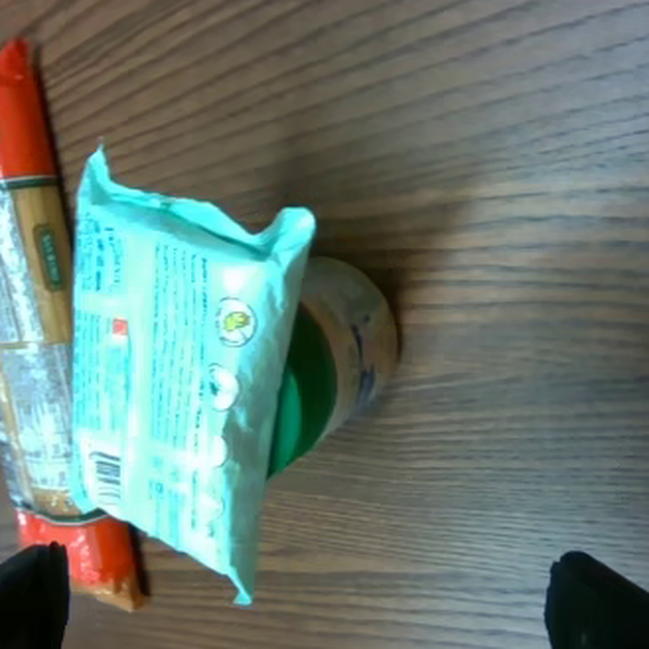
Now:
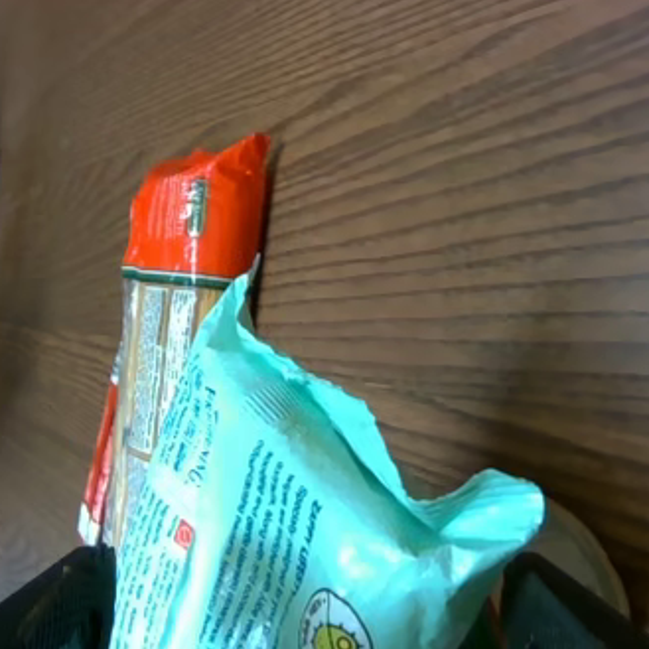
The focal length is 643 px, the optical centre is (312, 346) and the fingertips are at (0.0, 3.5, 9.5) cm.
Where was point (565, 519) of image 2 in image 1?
[342, 266]
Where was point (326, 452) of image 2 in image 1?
[196, 235]
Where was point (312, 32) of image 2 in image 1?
out of view
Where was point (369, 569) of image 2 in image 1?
[243, 276]
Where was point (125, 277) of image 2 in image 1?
out of view
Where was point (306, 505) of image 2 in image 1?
[198, 263]
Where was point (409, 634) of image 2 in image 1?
[269, 303]
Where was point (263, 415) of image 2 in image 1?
[153, 227]
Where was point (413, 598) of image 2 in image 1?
[267, 283]
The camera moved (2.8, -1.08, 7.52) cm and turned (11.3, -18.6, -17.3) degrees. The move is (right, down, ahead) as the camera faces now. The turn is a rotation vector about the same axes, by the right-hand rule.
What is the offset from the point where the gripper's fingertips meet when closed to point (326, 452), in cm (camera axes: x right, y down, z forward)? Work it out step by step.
Match in image 1: (196, 235)
Lens distortion: small
Without the rotation = (196, 235) rotated by (-11.3, 18.6, 17.3) degrees = (423, 365)
Disparity in x = 423 - 326 = 97 px
Pixels from centre = 423 - 312 = 111 px
Depth = (focal length * move right - pixels from centre * move ahead) / disparity = (643 * 2.8 - 111 * 7.52) / 97 = (1800.4 - 834.72) / 97 = 965.68 / 97 = 10.0 cm
Right of the camera = (x - centre x) * depth / focal length = (326 - 312) * 10.0 / 643 = 0.2 cm
Down from the camera = (y - centre y) * depth / focal length = (452 - 346) * 10.0 / 643 = 1.6 cm
Offset = (right, down, depth) - fingertips = (0.2, 1.6, 10.0) - (0.0, 3.5, 9.5) = (0.2, -1.9, 0.5) cm
Between the fingers? maybe
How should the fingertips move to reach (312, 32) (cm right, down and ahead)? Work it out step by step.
Match in image 1: out of view, so can't triangulate
Depth ≈ 27.4 cm
Right of the camera = (x - centre x) * depth / focal length = (312 - 312) * 27.4 / 643 = 0.0 cm
Down from the camera = (y - centre y) * depth / focal length = (32 - 346) * 27.4 / 643 = -13.4 cm
Offset = (right, down, depth) - fingertips = (0.0, -13.4, 27.4) - (0.0, 3.5, 9.5) = (0.0, -16.9, 17.9) cm
Between the fingers? no
